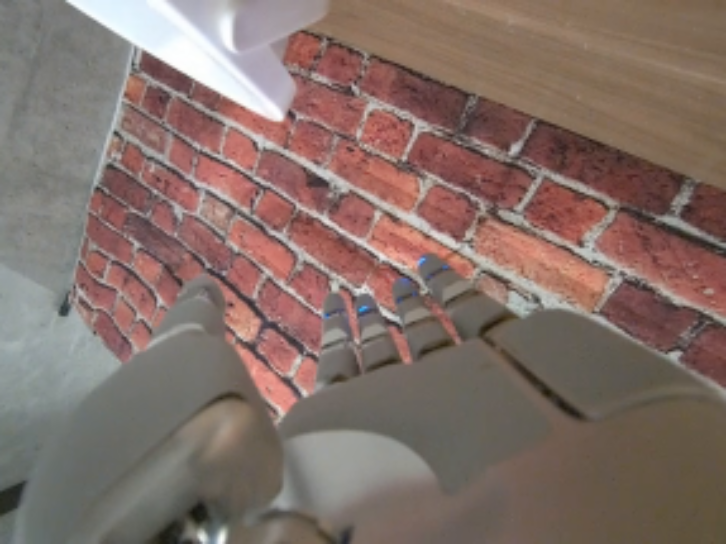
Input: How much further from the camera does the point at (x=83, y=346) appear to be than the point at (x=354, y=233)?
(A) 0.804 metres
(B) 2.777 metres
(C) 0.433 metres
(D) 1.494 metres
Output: C
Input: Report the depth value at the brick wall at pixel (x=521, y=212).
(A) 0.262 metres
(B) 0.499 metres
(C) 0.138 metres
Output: B
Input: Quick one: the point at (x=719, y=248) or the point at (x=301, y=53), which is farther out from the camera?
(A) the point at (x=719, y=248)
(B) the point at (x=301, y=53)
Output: B
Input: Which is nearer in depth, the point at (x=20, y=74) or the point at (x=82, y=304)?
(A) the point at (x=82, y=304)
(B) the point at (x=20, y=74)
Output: B
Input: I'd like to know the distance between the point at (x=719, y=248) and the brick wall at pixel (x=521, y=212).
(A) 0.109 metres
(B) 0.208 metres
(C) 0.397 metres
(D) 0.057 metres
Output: B
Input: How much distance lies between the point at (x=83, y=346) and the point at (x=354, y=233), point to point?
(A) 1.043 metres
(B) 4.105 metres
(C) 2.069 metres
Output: A
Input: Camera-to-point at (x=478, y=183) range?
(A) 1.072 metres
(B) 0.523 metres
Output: B
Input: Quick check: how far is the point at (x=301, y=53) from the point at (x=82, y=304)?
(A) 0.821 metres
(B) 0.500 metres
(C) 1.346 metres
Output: A
